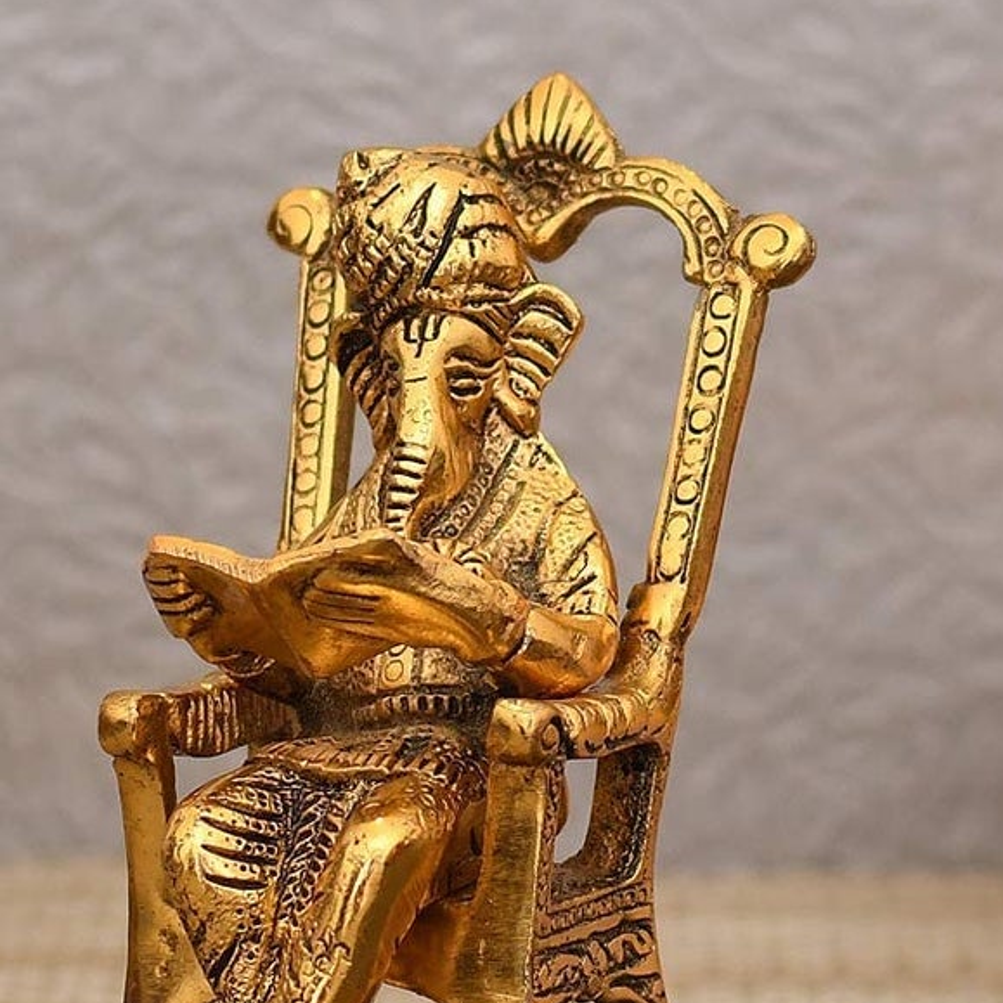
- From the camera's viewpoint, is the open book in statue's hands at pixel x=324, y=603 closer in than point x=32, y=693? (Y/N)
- Y.
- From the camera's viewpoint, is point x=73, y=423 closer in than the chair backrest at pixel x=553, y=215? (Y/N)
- N.
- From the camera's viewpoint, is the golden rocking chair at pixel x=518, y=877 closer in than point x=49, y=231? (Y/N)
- Y.
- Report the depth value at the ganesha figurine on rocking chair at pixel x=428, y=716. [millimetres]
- It's about 687 mm away.
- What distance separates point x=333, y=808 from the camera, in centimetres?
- 67.2 cm or so.
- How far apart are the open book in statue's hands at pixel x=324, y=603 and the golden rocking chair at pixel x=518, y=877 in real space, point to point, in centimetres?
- Around 4.2 cm, point to point.
